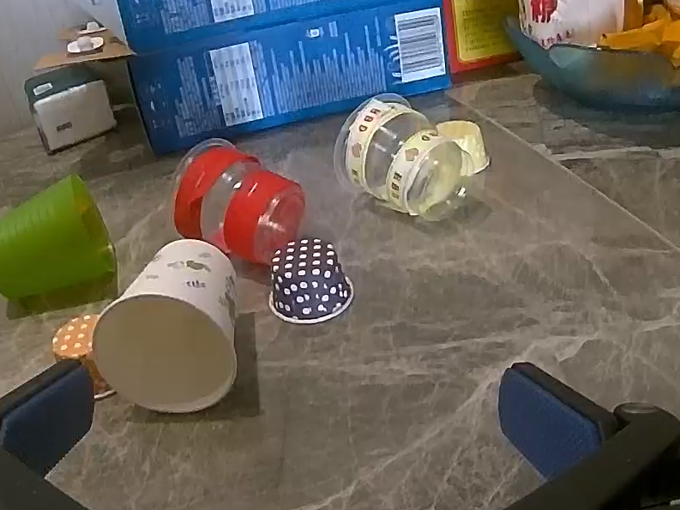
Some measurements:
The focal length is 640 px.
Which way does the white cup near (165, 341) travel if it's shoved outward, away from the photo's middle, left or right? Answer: Left
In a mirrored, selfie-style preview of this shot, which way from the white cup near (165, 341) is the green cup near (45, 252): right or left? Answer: Right
